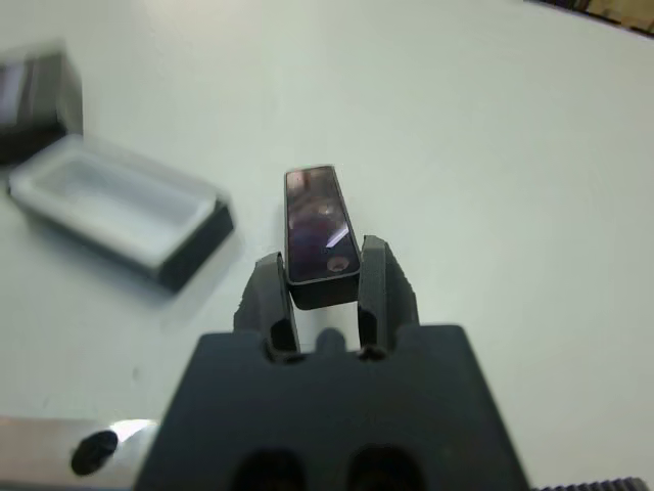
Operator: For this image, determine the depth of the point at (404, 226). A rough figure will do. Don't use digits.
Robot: Seventeen centimetres
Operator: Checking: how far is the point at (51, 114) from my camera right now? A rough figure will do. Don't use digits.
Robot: Seventeen centimetres
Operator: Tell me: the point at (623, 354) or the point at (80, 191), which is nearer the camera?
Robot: The point at (623, 354)
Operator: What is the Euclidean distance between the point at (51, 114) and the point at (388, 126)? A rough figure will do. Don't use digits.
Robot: Twenty-one centimetres
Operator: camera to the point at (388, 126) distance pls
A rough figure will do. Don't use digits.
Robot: Twenty-three centimetres
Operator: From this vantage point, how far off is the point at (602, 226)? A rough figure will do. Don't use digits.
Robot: Eighteen centimetres
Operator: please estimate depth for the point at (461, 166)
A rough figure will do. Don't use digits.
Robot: Twenty-one centimetres
